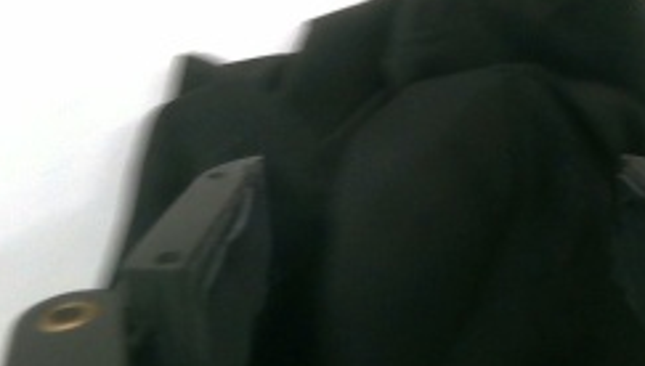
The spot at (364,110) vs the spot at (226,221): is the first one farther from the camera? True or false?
true
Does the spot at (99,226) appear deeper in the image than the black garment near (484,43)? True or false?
false
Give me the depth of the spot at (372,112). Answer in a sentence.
The spot at (372,112) sits 18.6 centimeters from the camera.
